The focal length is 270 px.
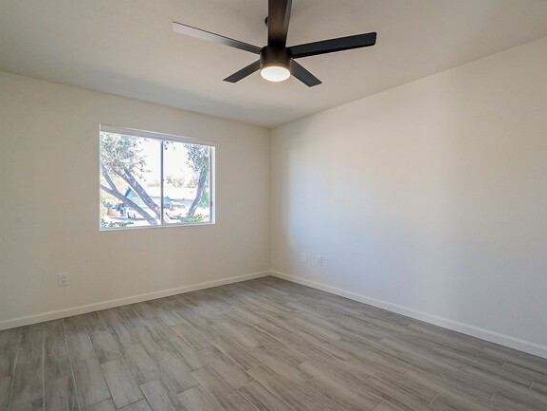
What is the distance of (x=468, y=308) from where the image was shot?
252 centimetres

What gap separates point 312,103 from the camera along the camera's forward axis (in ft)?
11.8

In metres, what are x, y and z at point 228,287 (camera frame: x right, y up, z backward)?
(-0.66, -1.22, -4.08)

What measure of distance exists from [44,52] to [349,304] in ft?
13.1

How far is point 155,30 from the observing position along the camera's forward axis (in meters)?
2.11

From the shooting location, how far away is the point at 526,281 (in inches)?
87.2

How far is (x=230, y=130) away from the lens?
4.32 metres

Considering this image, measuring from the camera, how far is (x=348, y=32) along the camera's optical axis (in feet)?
6.89

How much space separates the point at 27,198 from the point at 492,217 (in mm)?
4495

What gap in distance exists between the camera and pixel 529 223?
221cm

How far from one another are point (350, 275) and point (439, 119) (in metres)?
2.09

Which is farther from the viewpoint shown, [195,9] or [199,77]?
[199,77]

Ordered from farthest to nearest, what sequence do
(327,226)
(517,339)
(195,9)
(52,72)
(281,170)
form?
(281,170)
(327,226)
(52,72)
(517,339)
(195,9)

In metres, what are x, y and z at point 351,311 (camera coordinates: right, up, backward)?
(0.90, -1.22, -3.09)

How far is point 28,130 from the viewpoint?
9.28 feet

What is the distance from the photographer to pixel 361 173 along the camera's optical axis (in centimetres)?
343

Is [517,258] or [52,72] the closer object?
[517,258]

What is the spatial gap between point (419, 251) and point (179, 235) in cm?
303

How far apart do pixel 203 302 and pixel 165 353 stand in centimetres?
118

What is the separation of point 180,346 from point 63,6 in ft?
8.74

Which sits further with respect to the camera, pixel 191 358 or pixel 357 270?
pixel 357 270

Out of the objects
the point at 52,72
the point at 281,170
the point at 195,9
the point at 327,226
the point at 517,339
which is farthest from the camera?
the point at 281,170

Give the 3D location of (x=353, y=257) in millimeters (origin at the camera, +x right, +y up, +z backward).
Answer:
(1039, -678, -3504)
